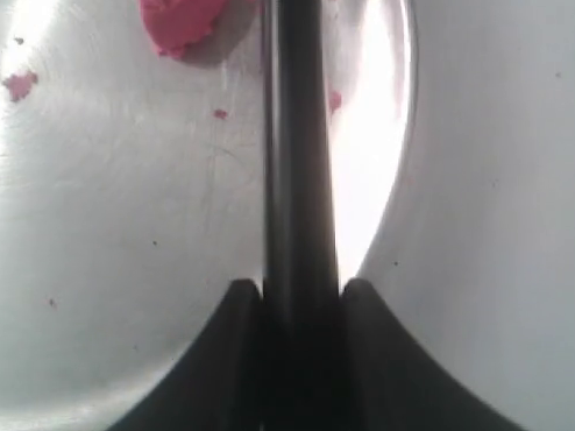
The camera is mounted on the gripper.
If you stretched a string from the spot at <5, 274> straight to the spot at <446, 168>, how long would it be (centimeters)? About 14.9 cm apart.
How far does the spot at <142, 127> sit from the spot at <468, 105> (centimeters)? My estimate is 11.1 cm.
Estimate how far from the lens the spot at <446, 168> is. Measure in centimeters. Looks like 19.4 cm.
